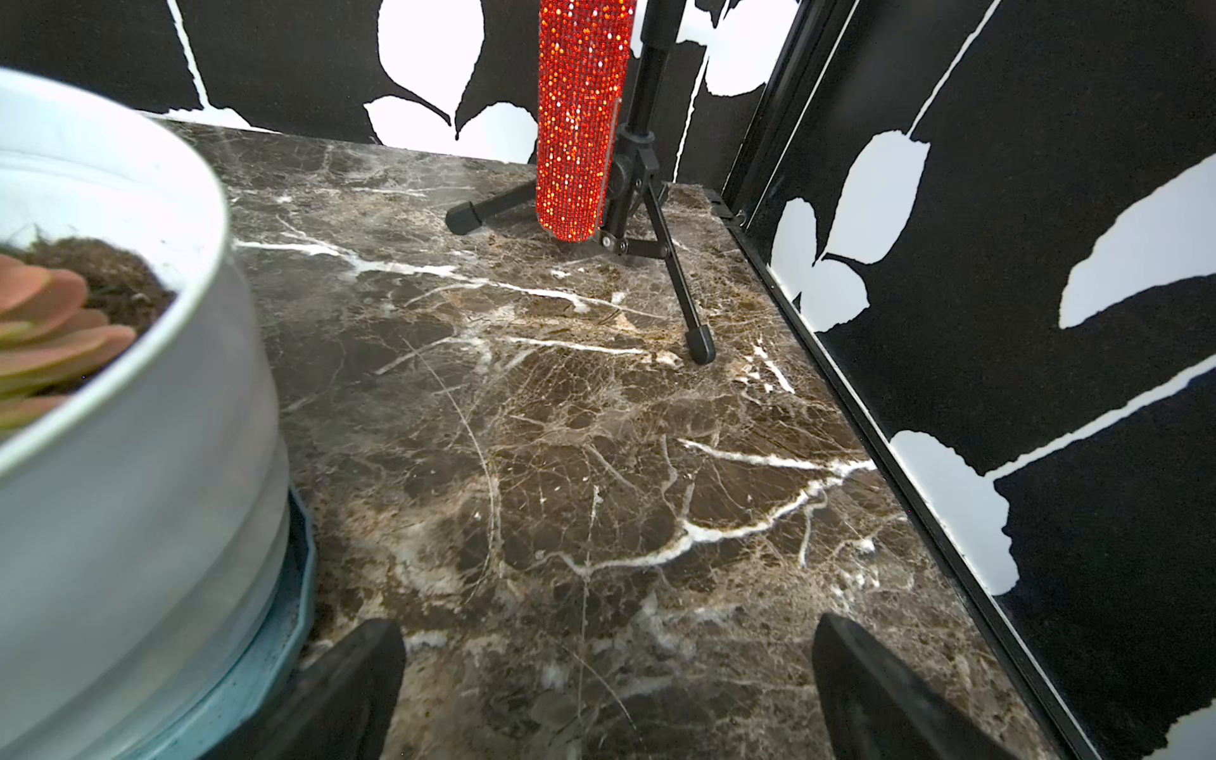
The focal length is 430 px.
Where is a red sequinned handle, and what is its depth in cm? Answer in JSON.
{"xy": [584, 27], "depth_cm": 16.4}
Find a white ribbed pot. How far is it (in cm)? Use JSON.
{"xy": [145, 479], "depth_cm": 6.4}
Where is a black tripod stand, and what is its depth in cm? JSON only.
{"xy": [635, 183], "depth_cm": 25.8}
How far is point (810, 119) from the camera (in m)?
0.390
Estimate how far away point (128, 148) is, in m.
0.093
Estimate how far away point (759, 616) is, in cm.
17.7
